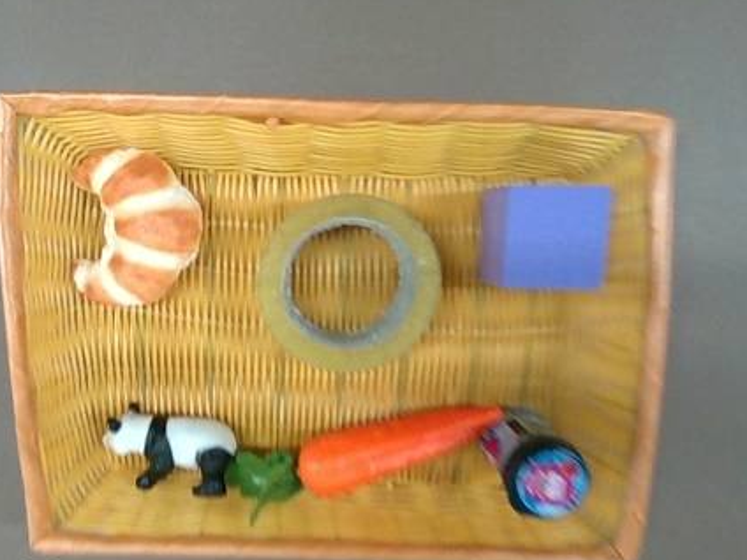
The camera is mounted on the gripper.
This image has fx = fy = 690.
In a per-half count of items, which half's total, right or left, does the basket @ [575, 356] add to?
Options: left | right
right
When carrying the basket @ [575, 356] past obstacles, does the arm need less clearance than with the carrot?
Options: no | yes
no
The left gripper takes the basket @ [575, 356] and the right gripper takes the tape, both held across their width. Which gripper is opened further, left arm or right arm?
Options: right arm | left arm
left arm
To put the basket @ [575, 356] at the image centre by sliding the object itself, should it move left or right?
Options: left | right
left
